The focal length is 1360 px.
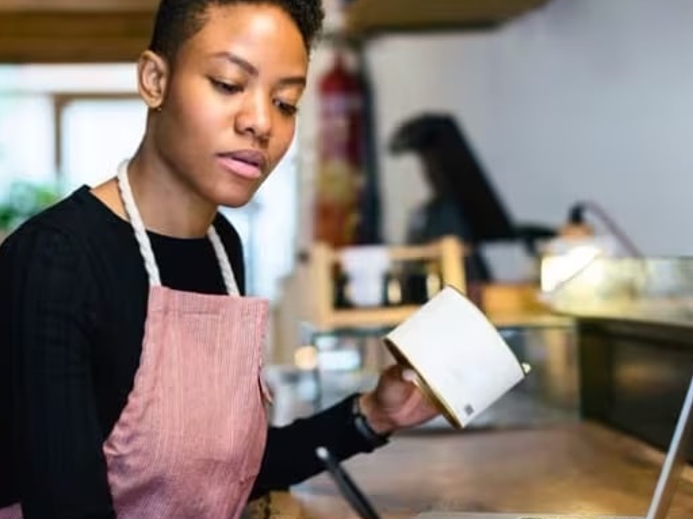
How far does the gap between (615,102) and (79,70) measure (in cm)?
734

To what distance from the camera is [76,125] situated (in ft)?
34.5

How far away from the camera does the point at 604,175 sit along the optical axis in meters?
3.93

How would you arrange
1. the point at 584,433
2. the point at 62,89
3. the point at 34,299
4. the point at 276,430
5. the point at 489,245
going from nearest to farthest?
the point at 34,299 < the point at 276,430 < the point at 584,433 < the point at 489,245 < the point at 62,89

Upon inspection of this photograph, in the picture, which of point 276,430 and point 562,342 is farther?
point 562,342

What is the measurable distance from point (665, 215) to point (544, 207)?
1.11ft

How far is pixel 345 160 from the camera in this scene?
3.94 m

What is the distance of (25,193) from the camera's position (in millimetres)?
9896

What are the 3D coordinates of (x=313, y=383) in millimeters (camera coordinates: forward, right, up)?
(2150, -52, -196)

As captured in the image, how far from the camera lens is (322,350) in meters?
2.06

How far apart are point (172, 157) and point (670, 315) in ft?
2.78

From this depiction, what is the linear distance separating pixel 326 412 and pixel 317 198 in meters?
2.45

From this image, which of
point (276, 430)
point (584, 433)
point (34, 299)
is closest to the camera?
point (34, 299)

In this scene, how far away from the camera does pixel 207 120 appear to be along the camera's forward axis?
45.8 inches

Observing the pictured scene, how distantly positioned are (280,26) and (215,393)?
0.33m

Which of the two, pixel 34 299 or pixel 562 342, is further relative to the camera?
pixel 562 342

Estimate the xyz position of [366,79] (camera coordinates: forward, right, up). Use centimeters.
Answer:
(403, 6, 53)

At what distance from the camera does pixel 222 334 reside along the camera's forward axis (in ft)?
4.07

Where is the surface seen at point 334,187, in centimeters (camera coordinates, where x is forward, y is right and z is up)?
(390, -3, 21)

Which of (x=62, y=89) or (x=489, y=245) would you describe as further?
(x=62, y=89)

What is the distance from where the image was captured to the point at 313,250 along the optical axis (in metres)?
2.91

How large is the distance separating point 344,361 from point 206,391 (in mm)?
867

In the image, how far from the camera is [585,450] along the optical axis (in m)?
1.85
